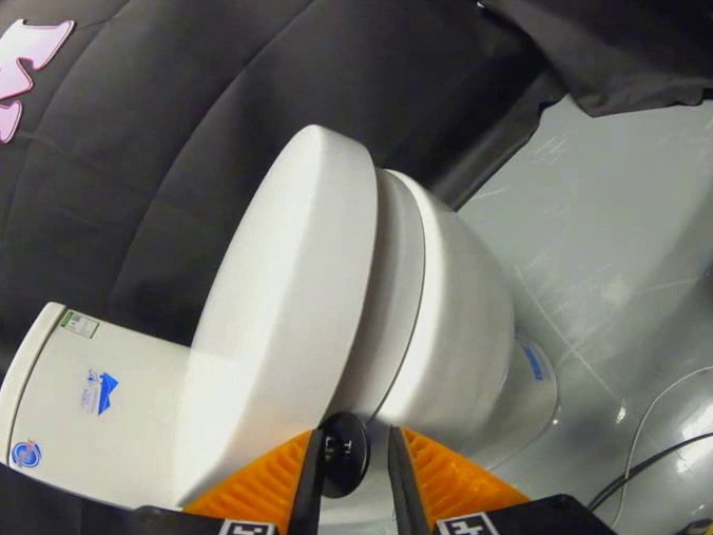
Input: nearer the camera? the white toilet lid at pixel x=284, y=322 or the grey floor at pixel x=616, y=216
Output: white toilet lid
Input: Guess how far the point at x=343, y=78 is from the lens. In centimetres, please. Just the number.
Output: 57.8
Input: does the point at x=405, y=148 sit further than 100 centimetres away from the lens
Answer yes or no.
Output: No.
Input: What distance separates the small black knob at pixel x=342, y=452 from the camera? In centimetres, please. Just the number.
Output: 14.2
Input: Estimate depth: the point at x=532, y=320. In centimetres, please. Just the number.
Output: 50.3
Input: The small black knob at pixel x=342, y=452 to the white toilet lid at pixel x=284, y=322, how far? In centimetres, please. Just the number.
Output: 7.7
